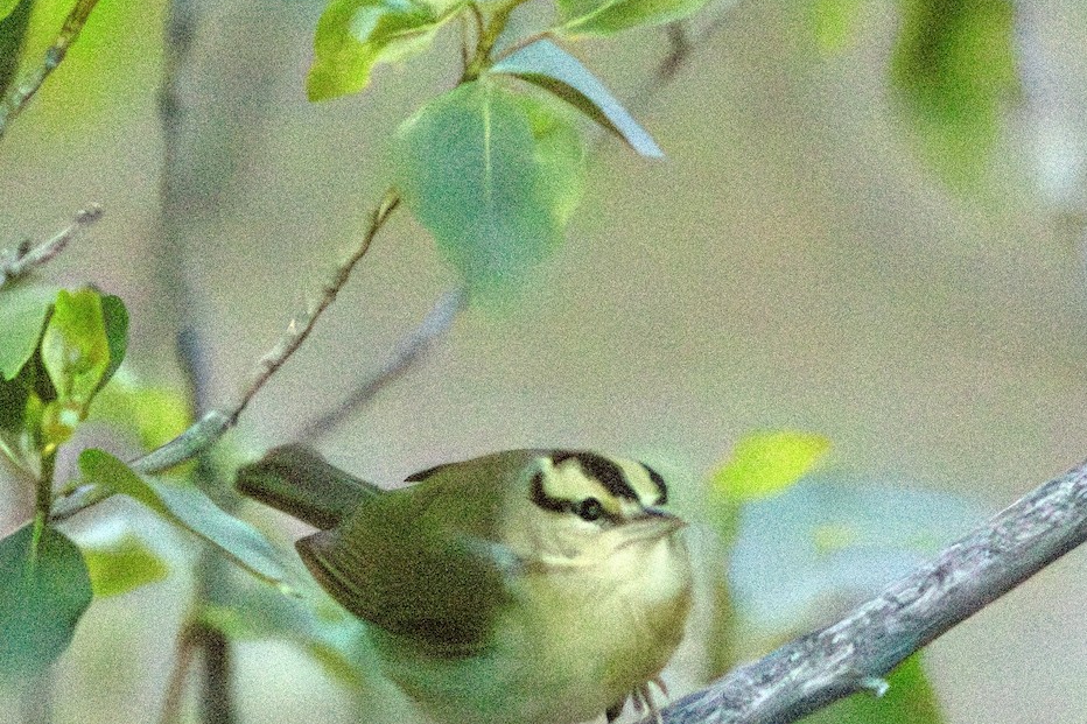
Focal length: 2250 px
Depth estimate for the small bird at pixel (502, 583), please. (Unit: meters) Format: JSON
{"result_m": 0.458}

